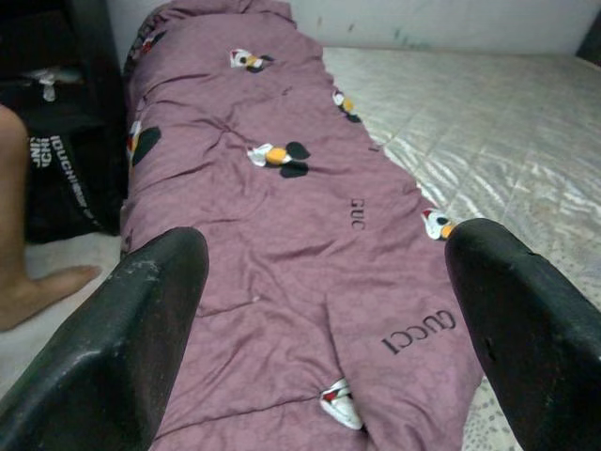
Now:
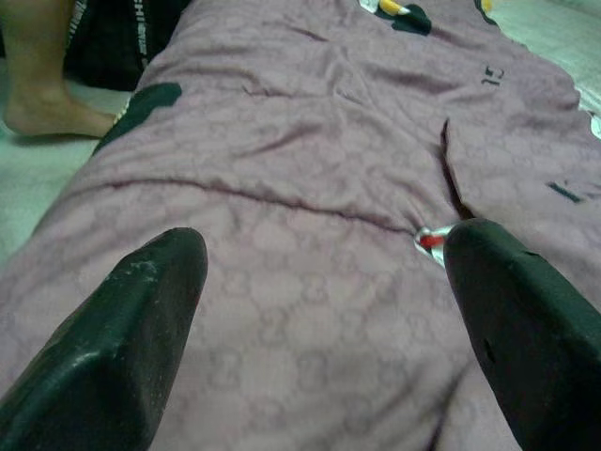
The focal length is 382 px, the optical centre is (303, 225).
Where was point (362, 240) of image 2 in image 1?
[289, 422]
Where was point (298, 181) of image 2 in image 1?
[247, 391]
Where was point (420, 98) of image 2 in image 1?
[309, 265]
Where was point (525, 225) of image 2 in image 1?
[368, 387]
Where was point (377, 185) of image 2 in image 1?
[292, 371]
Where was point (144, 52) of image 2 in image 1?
[84, 205]
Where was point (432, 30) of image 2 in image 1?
[309, 168]
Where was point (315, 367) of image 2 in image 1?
out of view
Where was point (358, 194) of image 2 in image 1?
[282, 389]
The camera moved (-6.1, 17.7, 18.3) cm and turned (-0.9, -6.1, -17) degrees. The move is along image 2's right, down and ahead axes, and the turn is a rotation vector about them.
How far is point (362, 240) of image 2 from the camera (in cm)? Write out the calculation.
Same point in image 1: (289, 422)
Lens distortion: small
Without the rotation = (289, 422) rotated by (0.9, 6.1, 17) degrees = (274, 407)
Parallax in y = 407 - 240 = 167 px
Pixels from centre = 407 - 225 = 182 px
Depth = (focal length · move down - pixels from centre · move ahead) / parallax = (382 · 17.7 - 182 · 18.3) / 167 = (6761.4 - 3330.6) / 167 = 3430.8 / 167 = 20.5 cm
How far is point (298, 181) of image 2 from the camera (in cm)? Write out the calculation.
Same point in image 1: (247, 391)
Lens distortion: small
Without the rotation = (247, 391) rotated by (0.9, 6.1, 17) degrees = (244, 364)
Parallax in y = 364 - 181 = 183 px
Pixels from centre = 364 - 225 = 139 px
Depth = (focal length · move down - pixels from centre · move ahead) / parallax = (382 · 17.7 - 139 · 18.3) / 183 = (6761.4 - 2543.7) / 183 = 4217.7 / 183 = 23.0 cm
